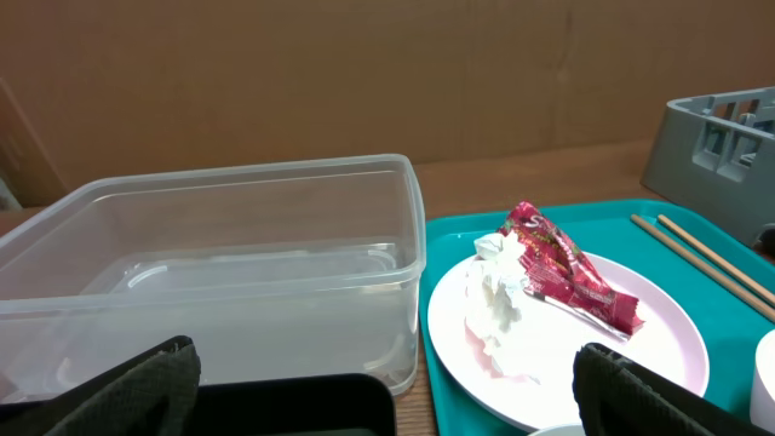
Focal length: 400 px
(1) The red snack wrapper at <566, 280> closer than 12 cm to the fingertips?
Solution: Nope.
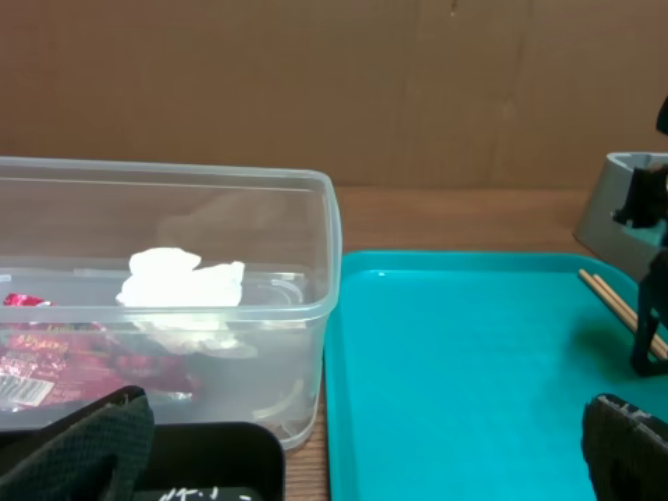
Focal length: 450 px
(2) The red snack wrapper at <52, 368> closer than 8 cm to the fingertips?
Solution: Nope.
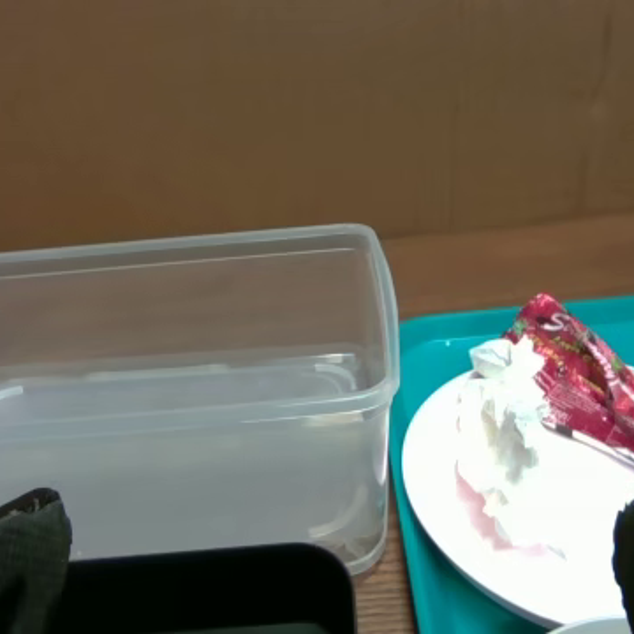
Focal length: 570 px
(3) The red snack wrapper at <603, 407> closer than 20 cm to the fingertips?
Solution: Nope.
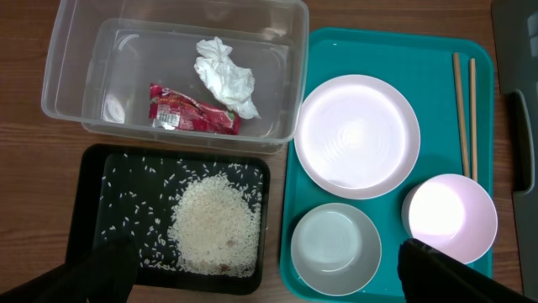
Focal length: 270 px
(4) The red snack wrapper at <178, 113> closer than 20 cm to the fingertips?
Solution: Nope.
